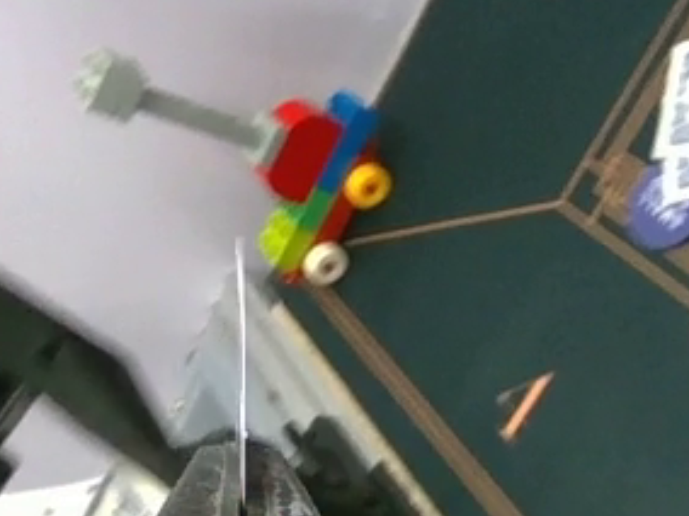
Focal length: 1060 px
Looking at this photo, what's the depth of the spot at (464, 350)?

64.3 centimetres.

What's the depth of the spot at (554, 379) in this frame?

58.1 centimetres.

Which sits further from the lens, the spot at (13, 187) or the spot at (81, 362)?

The spot at (13, 187).

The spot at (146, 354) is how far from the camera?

88.7 centimetres.

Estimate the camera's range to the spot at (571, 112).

62.5 centimetres.

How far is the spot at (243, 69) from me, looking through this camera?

79.2 centimetres.

